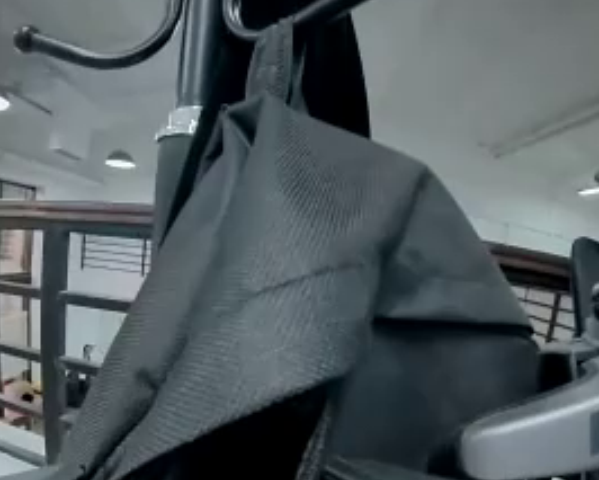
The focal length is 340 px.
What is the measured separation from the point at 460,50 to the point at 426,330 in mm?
4520

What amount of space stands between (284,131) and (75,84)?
4701mm

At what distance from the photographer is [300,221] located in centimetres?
11.1

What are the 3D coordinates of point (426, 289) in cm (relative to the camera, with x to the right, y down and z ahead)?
(5.2, 1.9, 13.8)

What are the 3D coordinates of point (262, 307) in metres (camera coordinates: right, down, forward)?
(-0.010, 0.018, 0.092)

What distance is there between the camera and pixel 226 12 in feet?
0.684

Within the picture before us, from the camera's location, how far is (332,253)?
10.8 cm

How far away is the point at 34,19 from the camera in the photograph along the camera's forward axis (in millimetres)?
2472

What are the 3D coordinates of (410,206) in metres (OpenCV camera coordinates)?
(0.046, -0.014, 0.145)

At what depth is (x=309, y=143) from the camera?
135 millimetres

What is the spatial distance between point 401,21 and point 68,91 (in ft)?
12.469

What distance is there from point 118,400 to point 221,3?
24.8cm

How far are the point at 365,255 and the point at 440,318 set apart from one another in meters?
0.047

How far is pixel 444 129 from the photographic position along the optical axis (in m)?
5.089

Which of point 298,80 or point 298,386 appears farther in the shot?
point 298,80

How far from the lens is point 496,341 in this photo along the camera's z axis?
143mm

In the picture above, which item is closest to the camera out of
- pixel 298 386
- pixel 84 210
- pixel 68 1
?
pixel 298 386

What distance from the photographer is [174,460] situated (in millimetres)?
72

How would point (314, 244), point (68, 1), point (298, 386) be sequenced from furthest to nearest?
1. point (68, 1)
2. point (314, 244)
3. point (298, 386)

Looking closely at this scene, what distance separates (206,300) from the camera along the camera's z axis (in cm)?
9.4

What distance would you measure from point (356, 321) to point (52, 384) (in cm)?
88.9

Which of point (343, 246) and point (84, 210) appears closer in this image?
point (343, 246)

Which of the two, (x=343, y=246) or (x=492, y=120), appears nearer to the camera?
(x=343, y=246)
